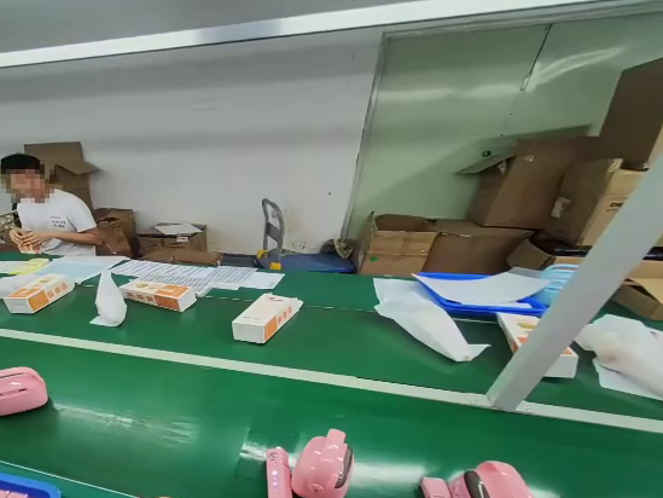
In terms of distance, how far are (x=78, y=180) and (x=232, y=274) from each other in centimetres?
240.8

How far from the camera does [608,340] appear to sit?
117.0cm

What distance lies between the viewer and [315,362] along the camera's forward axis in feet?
3.010

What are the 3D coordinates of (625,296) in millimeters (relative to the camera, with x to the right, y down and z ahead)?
(853, 225, 1526)

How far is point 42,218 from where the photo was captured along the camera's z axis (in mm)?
1714

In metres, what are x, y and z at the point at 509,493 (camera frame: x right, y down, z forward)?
(0.231, 0.415, 0.514)

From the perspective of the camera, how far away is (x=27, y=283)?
99.5 centimetres

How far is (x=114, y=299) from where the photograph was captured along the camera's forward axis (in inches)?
39.21

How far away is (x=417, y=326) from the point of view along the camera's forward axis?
108.3 centimetres

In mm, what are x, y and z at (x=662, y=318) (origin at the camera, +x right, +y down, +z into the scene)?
(930, 306, 1484)

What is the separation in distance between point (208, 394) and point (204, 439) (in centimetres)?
15.0

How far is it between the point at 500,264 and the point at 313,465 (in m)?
3.040

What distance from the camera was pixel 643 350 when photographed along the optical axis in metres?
1.155

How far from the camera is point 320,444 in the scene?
0.517 m

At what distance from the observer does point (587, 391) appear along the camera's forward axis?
984 mm

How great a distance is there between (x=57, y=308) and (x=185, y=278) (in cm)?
47.8
